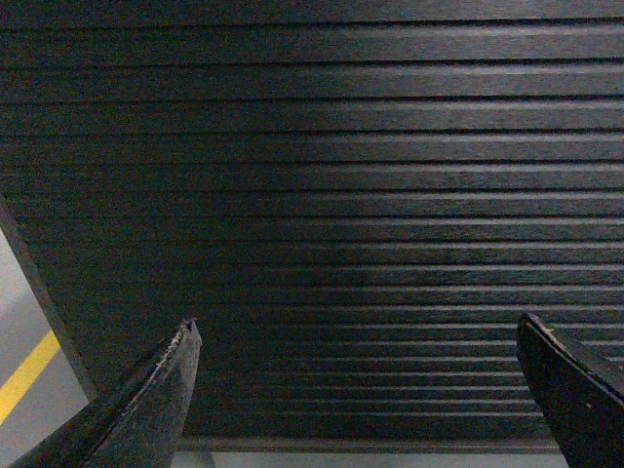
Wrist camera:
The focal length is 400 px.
### Between the spot at [533, 62] and the spot at [349, 290], how far is it, in inches? Just the number.
8.3

### Looking at this photo, would you say the spot at [370, 98] is nearer to the camera than the spot at [558, 272]? (Y/N)
Y.

### Give me the depth of the spot at [436, 295]. Measure in inches. Just the number.
13.3

